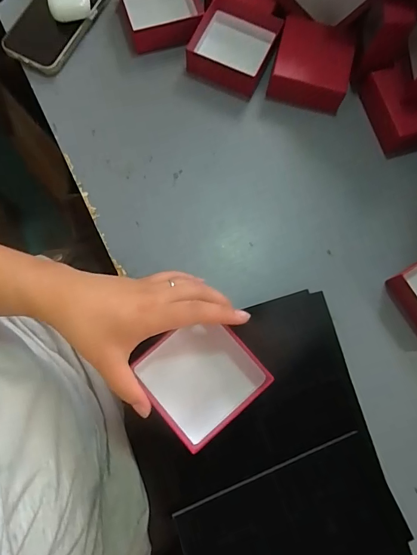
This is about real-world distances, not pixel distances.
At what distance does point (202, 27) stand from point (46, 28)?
190 millimetres

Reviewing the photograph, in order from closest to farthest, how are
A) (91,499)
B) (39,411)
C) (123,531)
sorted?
(39,411), (91,499), (123,531)

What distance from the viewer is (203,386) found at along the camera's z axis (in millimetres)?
326

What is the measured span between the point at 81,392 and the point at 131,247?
0.669 ft

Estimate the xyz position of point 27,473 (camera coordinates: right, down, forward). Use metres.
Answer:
(-0.146, 0.158, 0.300)

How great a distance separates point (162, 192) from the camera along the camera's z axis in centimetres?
47.7

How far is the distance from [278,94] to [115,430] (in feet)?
1.440

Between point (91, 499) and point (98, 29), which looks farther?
point (98, 29)

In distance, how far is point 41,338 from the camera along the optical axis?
1.385 feet

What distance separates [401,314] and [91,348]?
1.039 feet

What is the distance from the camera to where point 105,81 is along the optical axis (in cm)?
45.8

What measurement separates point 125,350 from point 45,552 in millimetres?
188

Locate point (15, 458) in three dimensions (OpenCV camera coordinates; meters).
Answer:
(-0.152, 0.142, 0.294)

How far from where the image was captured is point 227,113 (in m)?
0.450

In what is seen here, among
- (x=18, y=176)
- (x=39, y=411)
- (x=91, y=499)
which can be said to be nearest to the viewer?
(x=39, y=411)

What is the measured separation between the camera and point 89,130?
0.439m

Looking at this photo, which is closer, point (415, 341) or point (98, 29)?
point (415, 341)

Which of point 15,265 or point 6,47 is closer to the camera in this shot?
point 15,265

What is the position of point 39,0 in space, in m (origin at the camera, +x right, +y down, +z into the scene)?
(-0.206, -0.338, 0.455)

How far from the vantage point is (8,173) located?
3.165ft

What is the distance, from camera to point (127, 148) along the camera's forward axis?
1.448 feet

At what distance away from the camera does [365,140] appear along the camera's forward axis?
45.0 centimetres

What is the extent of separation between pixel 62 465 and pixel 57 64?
440mm
